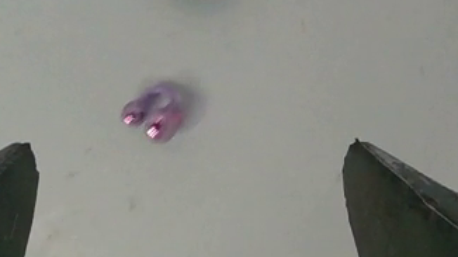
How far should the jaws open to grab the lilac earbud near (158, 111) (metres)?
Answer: 0.026
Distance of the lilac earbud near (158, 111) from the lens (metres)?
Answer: 0.296
